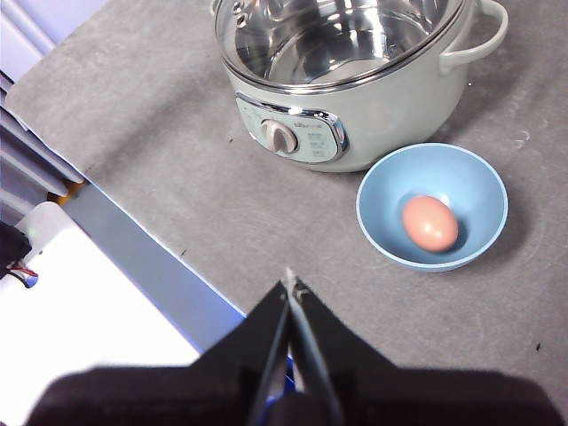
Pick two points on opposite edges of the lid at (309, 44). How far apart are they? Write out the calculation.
Physical size ≈ 18.9 cm
Endpoints: (220, 44), (425, 44)
Size in the image = 425 - 220 = 205 px
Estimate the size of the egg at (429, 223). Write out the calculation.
Physical size ≈ 5.4 cm
Endpoints: (407, 201), (451, 245)
Size in the image = √((451 - 407)² + (245 - 201)²) = 62 px
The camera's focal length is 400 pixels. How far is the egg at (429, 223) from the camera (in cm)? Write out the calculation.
Depth = focal length · physical size / size in the image = 400 · 5.4 / 62 = 34.8 cm
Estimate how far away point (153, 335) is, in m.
0.419
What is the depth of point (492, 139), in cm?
41.1
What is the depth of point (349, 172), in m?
0.438
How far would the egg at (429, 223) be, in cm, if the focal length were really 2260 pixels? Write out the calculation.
Depth = focal length · physical size / size in the image = 2260 · 5.4 / 62 = 196.8 cm
